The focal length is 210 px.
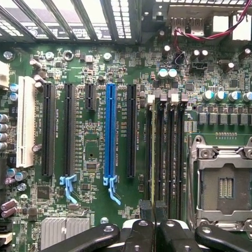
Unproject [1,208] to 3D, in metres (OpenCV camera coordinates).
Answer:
(-0.117, 0.079, 0.203)

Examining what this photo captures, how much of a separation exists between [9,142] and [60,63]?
3.72 inches

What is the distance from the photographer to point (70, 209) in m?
0.210

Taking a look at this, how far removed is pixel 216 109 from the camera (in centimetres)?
20.3

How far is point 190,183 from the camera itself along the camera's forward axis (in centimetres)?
20.1

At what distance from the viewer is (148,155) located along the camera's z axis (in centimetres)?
20.5

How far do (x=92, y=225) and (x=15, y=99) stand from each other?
14.6 centimetres

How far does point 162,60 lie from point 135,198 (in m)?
0.142

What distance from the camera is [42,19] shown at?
176 millimetres

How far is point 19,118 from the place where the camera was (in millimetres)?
202

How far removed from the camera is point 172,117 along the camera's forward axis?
0.204 m

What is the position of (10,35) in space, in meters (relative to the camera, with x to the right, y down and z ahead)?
(-0.109, -0.086, 0.204)

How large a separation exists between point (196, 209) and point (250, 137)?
0.299 ft

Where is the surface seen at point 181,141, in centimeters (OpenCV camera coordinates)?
(5.5, 1.6, 20.3)

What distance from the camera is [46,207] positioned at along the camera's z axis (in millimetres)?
212

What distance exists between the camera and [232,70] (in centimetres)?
20.4

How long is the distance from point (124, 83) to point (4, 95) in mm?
123

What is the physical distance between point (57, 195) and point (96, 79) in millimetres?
124
